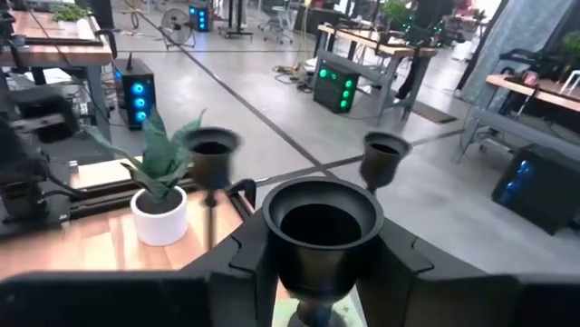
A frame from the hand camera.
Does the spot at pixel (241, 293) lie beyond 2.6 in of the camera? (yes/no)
No.

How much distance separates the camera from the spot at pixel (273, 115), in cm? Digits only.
315.2

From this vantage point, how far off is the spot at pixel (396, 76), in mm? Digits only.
3685

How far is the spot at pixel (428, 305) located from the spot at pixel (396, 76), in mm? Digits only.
4015

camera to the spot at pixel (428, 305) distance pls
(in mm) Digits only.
53

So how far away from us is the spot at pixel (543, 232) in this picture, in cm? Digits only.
209.7

